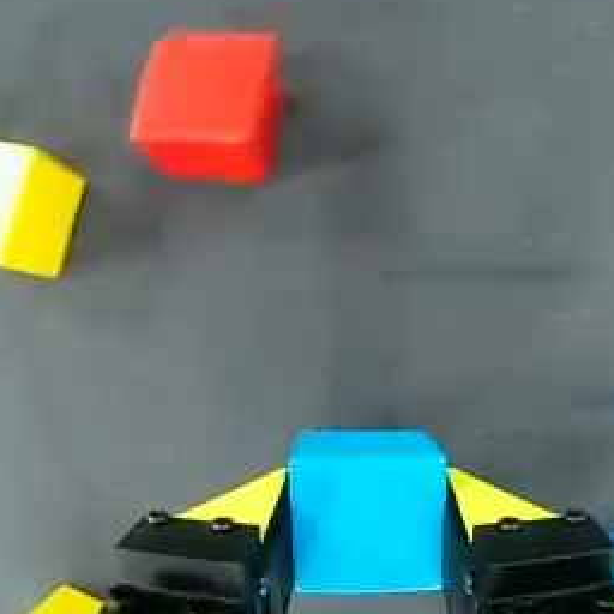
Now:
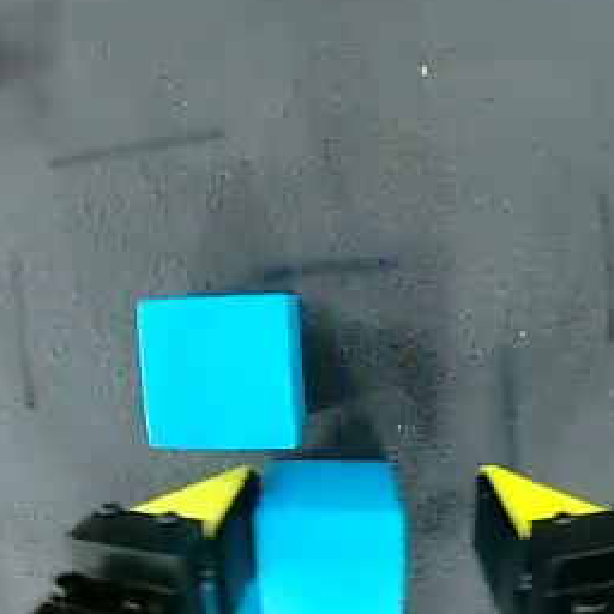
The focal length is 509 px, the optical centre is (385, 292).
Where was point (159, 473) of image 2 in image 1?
hidden
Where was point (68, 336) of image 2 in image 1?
hidden
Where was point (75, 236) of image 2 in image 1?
[428, 351]
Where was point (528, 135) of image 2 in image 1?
out of view
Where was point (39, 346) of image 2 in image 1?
hidden
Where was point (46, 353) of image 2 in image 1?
hidden
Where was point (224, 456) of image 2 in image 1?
hidden
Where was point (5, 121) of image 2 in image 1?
[329, 205]
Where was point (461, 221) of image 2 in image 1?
out of view
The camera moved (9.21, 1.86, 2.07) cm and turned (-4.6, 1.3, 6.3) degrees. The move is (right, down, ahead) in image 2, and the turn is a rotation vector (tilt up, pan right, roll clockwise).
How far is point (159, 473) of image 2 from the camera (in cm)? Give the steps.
Same point in image 1: hidden, so can't triangulate
Depth ≈ 11.8 cm
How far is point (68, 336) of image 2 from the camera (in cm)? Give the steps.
Same point in image 1: hidden, so can't triangulate
Depth ≈ 11.6 cm
